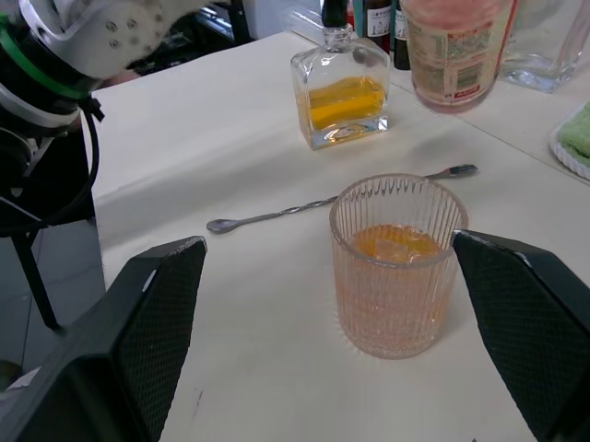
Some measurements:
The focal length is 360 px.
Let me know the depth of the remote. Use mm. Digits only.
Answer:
no remote visible
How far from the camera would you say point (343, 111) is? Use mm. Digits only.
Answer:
381
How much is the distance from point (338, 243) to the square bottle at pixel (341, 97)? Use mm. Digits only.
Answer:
237
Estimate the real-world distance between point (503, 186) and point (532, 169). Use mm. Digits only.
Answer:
39
